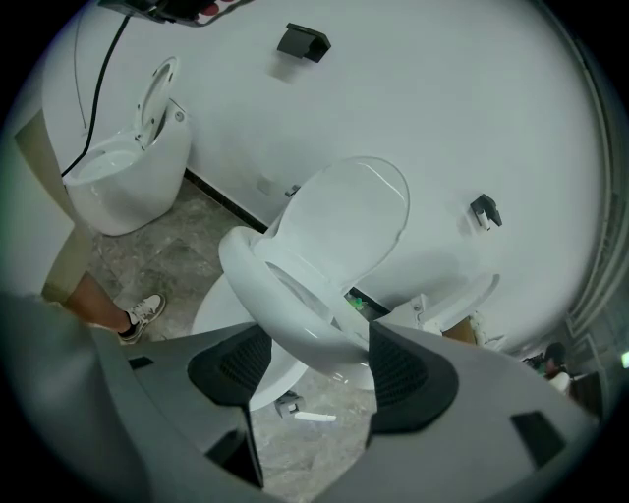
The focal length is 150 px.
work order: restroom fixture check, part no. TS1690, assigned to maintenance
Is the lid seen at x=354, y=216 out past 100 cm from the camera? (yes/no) No.
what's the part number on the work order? TS1690
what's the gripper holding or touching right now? its dark-padded jaws seem to be on the rim or seat of a white toilet.
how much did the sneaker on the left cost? can't tell from the photo
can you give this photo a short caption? robot gripper in a room of toilets
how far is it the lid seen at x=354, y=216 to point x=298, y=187 22 cm.
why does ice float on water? water expands as it freezes, so ice is less dense than liquid water.
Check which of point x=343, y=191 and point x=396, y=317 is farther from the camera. Point x=396, y=317.
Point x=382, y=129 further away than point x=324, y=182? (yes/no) Yes.
